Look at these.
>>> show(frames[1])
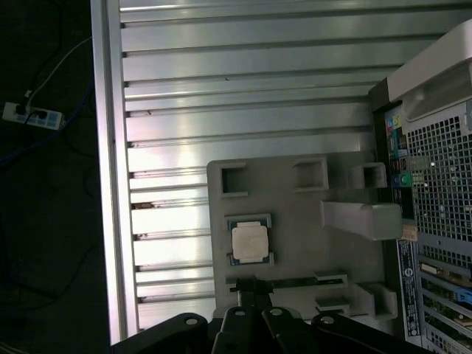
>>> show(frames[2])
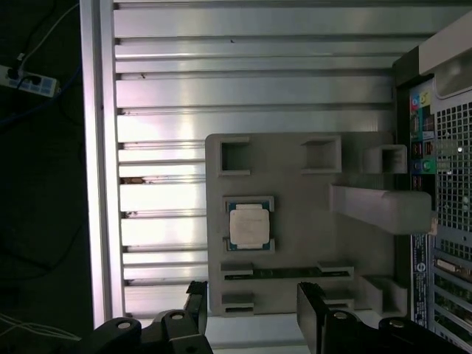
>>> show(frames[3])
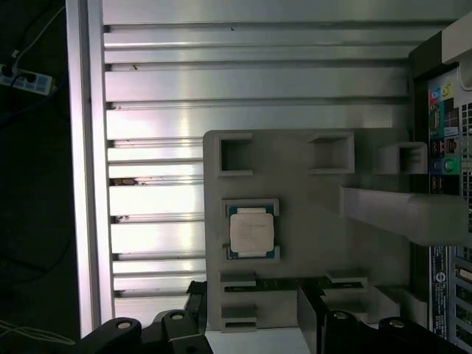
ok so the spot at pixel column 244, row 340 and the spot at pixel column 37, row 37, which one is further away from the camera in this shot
the spot at pixel column 37, row 37

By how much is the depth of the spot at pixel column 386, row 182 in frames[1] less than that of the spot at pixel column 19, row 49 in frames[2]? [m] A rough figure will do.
0.79 m

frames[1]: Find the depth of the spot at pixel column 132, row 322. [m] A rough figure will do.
0.37 m

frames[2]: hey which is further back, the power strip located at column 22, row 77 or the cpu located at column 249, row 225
the power strip

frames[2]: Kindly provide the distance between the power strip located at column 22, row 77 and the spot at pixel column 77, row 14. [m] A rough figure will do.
0.32 m

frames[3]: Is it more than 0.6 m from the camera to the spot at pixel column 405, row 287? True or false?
false

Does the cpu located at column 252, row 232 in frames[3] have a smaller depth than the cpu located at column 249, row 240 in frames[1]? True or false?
true

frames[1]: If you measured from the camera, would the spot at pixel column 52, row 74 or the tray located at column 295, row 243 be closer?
the tray located at column 295, row 243

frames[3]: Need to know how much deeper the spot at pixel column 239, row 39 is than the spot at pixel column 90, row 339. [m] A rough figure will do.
0.21 m

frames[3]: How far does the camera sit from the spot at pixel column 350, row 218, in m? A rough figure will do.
0.31 m

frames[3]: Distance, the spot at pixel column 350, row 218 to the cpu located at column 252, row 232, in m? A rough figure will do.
0.11 m

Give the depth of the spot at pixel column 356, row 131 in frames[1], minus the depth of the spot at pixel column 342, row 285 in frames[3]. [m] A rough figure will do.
0.10 m

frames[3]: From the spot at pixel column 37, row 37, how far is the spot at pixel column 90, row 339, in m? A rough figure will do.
1.37 m

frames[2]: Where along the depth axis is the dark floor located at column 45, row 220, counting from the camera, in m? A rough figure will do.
1.15 m

